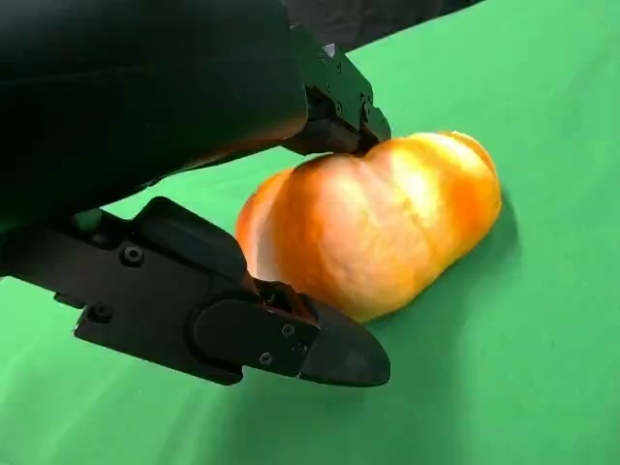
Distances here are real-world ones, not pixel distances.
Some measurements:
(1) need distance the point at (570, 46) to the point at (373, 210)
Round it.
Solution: approximately 22 centimetres
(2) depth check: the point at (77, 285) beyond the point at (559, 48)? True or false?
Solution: false
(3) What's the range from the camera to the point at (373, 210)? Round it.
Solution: approximately 12 centimetres
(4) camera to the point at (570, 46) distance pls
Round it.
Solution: approximately 24 centimetres
